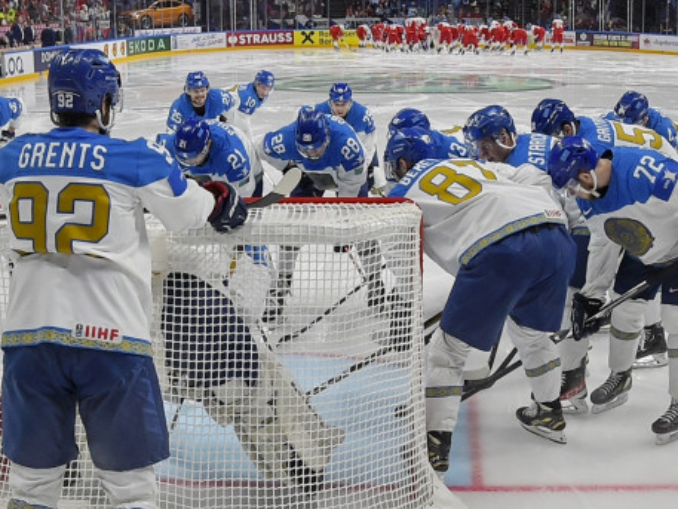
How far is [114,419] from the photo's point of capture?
4114mm

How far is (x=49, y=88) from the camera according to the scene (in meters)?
4.28

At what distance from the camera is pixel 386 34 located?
38032 mm

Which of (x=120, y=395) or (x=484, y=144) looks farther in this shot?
(x=484, y=144)

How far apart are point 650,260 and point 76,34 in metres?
30.3

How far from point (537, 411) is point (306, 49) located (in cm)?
3476

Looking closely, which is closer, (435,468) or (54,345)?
(54,345)

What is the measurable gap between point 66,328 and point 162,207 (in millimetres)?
504

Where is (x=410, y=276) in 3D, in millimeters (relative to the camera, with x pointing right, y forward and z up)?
(295, 5362, -94)

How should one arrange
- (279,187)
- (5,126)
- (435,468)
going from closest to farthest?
(435,468)
(279,187)
(5,126)

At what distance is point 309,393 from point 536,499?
1.20 meters

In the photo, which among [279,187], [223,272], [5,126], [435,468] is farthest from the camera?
[5,126]

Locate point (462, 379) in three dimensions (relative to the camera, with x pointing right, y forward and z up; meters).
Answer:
(0.57, 6.03, -0.59)

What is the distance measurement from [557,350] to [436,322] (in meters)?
0.66

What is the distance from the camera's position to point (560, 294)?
6149mm

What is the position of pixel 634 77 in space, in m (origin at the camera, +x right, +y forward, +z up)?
(6.87, 30.48, 4.12)

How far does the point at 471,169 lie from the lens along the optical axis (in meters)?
5.99

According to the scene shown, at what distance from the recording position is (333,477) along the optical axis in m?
5.12

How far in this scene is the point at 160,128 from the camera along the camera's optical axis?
65.4ft

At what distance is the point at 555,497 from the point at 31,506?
103 inches

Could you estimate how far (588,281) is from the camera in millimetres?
7526

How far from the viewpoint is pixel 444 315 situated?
5.92 m

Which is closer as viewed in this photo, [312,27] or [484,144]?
[484,144]
